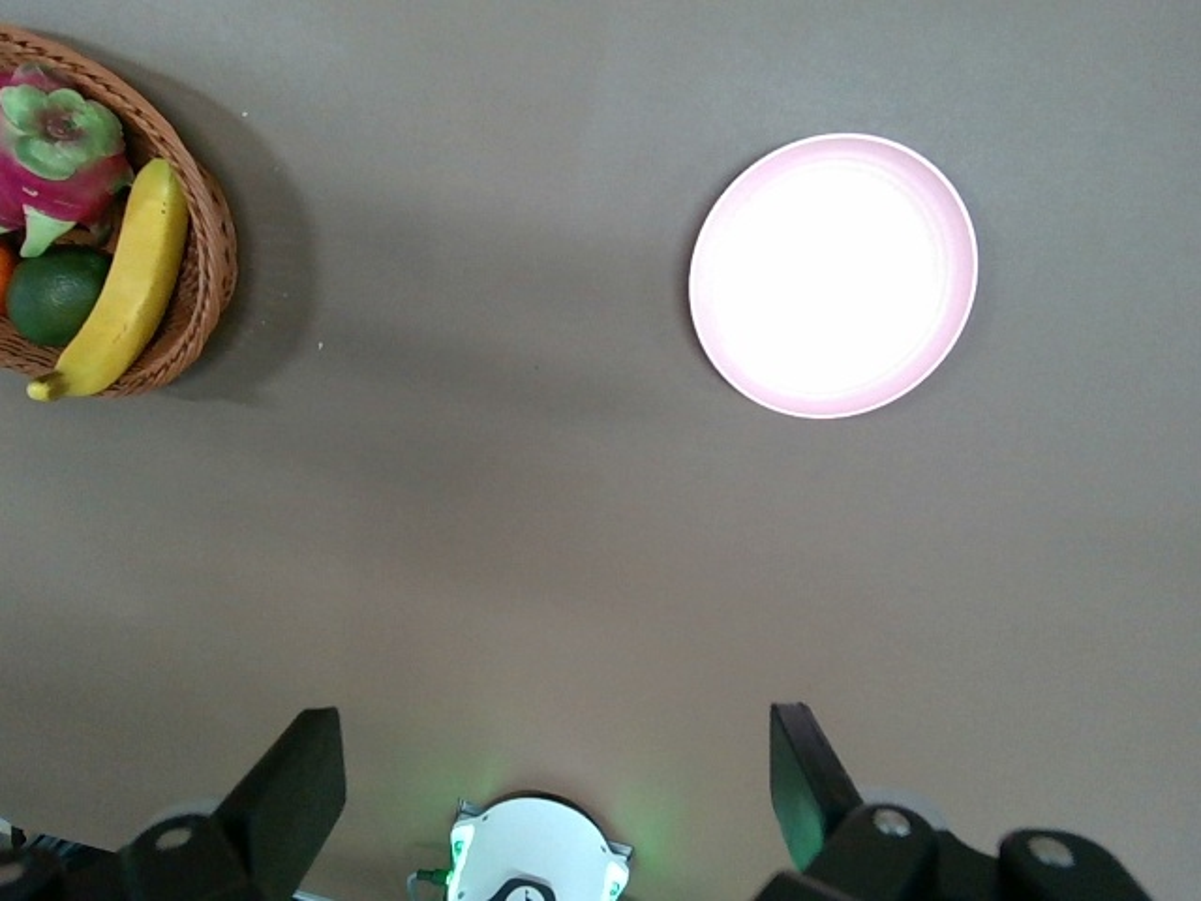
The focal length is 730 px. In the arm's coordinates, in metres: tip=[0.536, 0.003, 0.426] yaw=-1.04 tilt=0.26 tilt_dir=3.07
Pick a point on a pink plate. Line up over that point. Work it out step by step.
Pink plate: at (832, 282)
Where the gripper would land: (667, 352)
Error right in the image ≈ 0.117 m
Error up in the image ≈ 0.055 m
Image right, in the arm's axes = (cos(yaw), sin(yaw)) = (cos(-1.04), sin(-1.04)) = (0.506, -0.862)
Image up, in the arm's axes = (-sin(yaw), cos(yaw)) = (0.862, 0.506)
Move = error right · image right + error up · image up = 0.117 · (0.506, -0.862) + 0.055 · (0.862, 0.506) = (0.107, -0.073) m
Goal = tip + move = (0.536, 0.003) + (0.107, -0.073) = (0.643, -0.070) m
Length of the move = √(0.107² + (-0.073)²) = 0.130 m
Lined up to begin with (within 0.02 m)? 0.130 ≥ 0.02, so no
